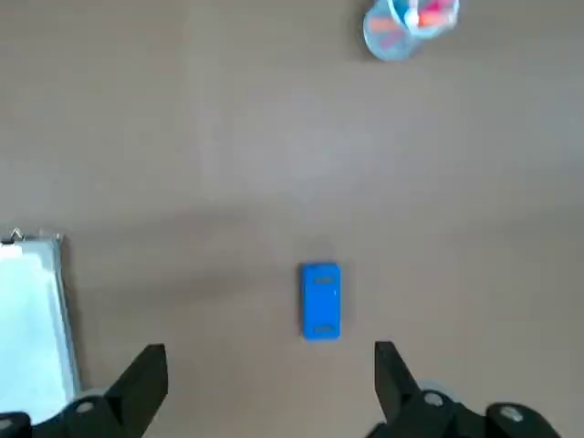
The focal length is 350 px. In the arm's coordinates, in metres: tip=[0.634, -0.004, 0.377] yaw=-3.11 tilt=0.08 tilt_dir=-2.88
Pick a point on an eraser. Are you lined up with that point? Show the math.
Eraser: pixel (319, 299)
Where the gripper would land: (268, 234)
Error right in the picture ≈ 0.070 m
Error up in the picture ≈ -0.090 m
Picture right, in the arm's axes = (cos(yaw), sin(yaw)) = (cos(-3.11), sin(-3.11)) = (-1.000, -0.032)
Picture up, in the arm's axes = (-sin(yaw), cos(yaw)) = (0.032, -1.000)
Move = error right * picture right + error up * picture up = 0.070 * (-1.000, -0.032) + (-0.090) * (0.032, -1.000) = (-0.073, 0.088) m
New position = tip + move = (0.634, -0.004) + (-0.073, 0.088) = (0.561, 0.084) m
Length of the move = sqrt((-0.073)^2 + 0.088^2) = 0.114 m
Lined up (within 0.02 m)? 0.114 >= 0.02, so no
